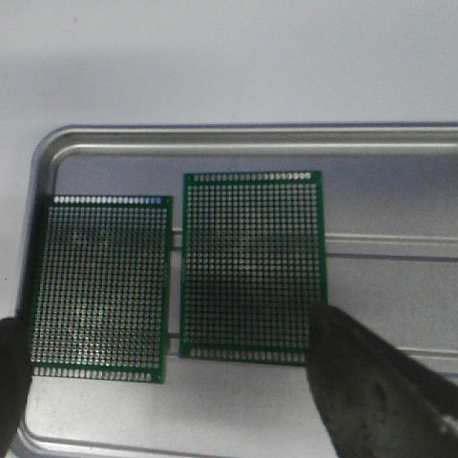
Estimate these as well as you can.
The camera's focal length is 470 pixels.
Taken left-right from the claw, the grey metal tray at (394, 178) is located 4 inches right.
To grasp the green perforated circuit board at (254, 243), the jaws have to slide right.
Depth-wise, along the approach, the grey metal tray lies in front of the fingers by 4 inches.
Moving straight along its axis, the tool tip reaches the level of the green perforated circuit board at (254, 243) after 3 inches.
